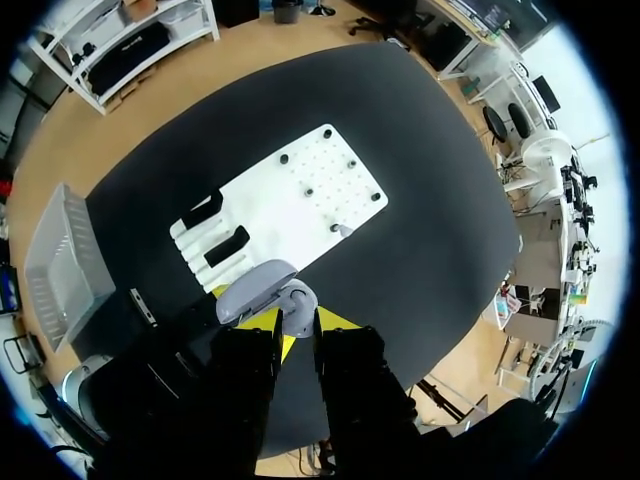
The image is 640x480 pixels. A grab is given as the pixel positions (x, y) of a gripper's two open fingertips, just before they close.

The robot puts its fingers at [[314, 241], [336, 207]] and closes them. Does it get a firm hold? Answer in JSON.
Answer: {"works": false, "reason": "misses"}

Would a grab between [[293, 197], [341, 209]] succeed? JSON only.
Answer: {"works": false, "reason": "misses"}

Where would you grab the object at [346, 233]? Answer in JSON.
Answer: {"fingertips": [[329, 239], [347, 221]]}

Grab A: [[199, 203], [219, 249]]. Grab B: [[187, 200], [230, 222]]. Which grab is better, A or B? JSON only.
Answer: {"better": "B", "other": "blocked"}

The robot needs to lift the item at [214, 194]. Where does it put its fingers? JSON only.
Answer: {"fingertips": [[199, 201], [215, 224]]}

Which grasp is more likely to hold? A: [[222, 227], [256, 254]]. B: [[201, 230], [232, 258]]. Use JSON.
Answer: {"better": "A", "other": "blocked"}

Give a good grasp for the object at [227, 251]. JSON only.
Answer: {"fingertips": [[201, 254], [259, 245]]}

